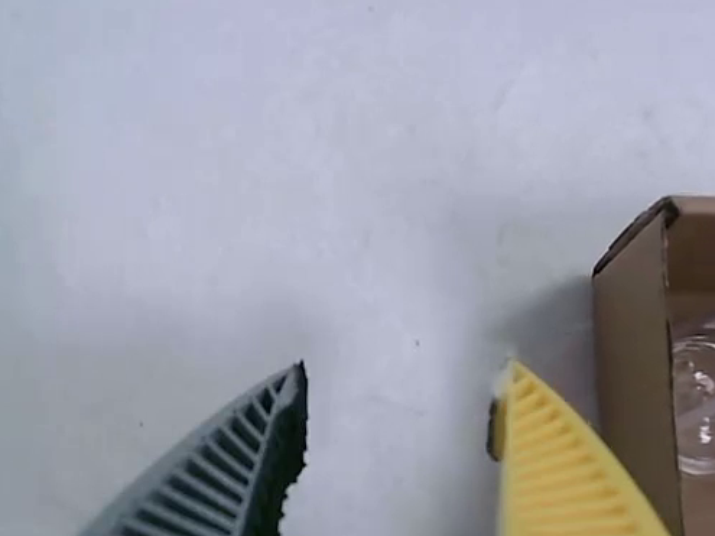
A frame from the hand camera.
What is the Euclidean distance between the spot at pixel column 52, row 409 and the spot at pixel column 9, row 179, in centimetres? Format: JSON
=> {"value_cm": 7}
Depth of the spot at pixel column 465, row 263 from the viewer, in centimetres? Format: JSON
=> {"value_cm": 20}
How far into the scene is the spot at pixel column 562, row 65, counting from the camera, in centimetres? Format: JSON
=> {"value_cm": 22}
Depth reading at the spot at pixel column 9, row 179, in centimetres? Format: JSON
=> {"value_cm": 21}
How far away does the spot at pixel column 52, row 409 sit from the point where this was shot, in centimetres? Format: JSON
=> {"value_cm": 19}
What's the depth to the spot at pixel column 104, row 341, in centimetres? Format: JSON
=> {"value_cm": 19}
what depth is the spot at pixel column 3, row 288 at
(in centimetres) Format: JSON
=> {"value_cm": 20}
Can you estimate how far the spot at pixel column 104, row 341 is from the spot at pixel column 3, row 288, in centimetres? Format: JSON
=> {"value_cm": 4}
